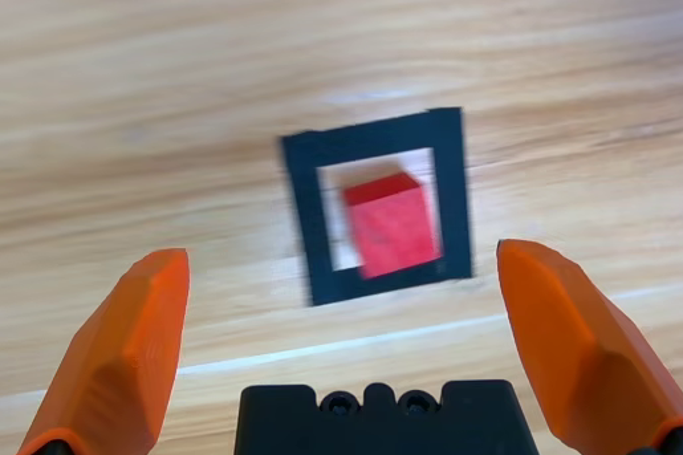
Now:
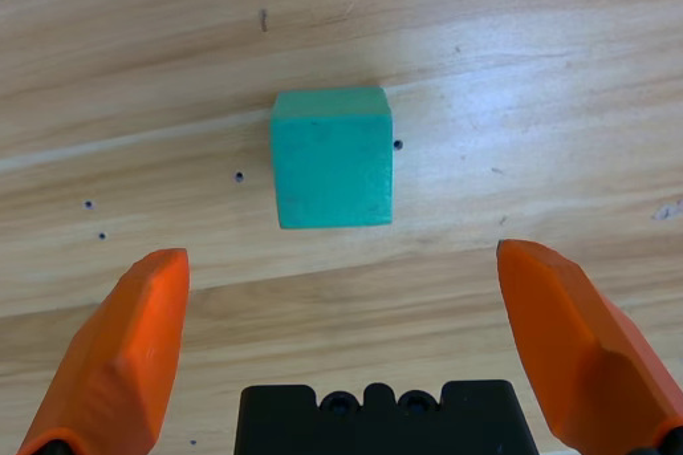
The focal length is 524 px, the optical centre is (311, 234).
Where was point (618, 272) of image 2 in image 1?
[111, 190]
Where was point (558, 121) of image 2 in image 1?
[20, 59]
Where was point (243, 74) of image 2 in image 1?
out of view
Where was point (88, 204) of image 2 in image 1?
out of view
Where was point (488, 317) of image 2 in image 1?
[19, 235]
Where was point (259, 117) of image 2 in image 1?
out of view
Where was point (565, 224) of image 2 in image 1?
[54, 147]
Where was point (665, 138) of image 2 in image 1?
[105, 73]
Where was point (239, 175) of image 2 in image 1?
out of view
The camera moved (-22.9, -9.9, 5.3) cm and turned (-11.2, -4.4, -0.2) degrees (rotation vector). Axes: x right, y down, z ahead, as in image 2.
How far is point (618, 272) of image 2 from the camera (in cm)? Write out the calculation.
In image 1: (111, 190)
Lens distortion: small
With the camera's turn undone = (111, 190) rotated by (11.2, 4.4, 0.2) degrees = (150, 86)
Parallax in x = 150 - 618 = -468 px
Pixels from centre = 150 - 311 = -161 px
Depth = (focal length · move right - pixels from centre · move ahead) / parallax = (524 · (-22.9) - (-161) · 5.3) / (-468) = (-11999.6 - (-853.3)) / (-468) = -11146.3 / (-468) = 23.8 cm
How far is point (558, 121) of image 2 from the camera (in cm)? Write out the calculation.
In image 1: (20, 59)
Lens distortion: small
With the camera's turn undone = (20, 59) rotated by (11.2, 4.4, 0.2) degrees = (49, -55)
Parallax in x = 49 - 558 = -509 px
Pixels from centre = 49 - 311 = -262 px
Depth = (focal length · move right - pixels from centre · move ahead) / parallax = (524 · (-22.9) - (-262) · 5.3) / (-509) = (-11999.6 - (-1388.6)) / (-509) = -10611 / (-509) = 20.8 cm
